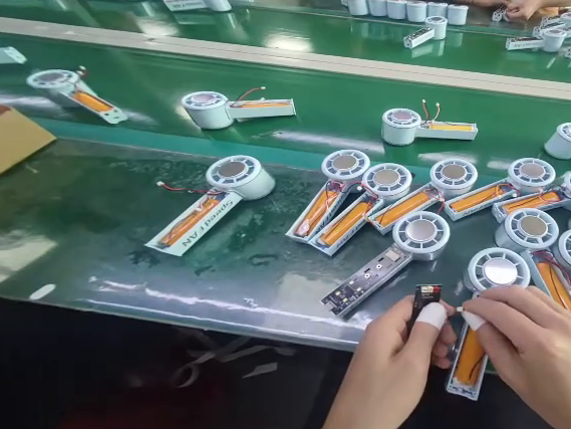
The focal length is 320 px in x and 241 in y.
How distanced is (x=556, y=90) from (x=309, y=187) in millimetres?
568

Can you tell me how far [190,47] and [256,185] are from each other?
63.2cm

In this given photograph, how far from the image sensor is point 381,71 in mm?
638

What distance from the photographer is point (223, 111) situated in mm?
574

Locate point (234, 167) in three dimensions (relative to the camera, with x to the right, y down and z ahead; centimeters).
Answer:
(-5.7, -7.5, 44.0)

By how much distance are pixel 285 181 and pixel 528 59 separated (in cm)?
75.2

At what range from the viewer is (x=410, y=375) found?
0.24 m

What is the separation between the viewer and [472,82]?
1.883 ft

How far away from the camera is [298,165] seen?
50.0cm

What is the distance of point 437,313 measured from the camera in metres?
0.27

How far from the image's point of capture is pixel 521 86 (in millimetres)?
505

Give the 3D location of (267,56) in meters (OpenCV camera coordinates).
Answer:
(-0.059, -0.477, 0.758)

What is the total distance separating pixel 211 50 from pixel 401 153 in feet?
1.96

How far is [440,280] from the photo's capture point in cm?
38.2

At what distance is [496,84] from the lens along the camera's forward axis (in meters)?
0.54

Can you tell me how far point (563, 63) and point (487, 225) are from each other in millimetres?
743

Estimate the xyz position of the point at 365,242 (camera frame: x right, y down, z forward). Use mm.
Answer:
(88, 47, 394)
